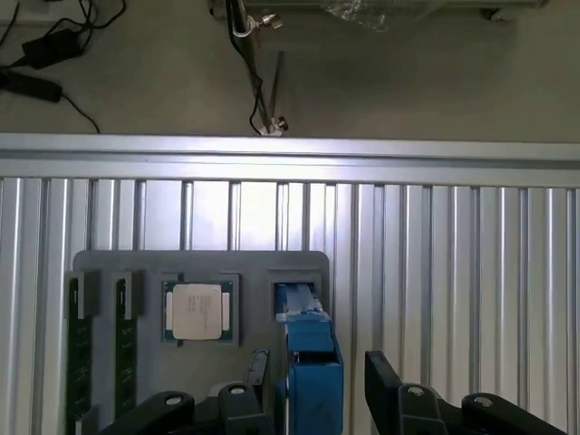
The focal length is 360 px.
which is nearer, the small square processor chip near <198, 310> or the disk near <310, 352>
Should be the disk.

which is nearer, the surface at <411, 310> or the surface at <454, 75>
Should be the surface at <411, 310>.

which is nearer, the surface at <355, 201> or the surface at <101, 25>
Should be the surface at <355, 201>.

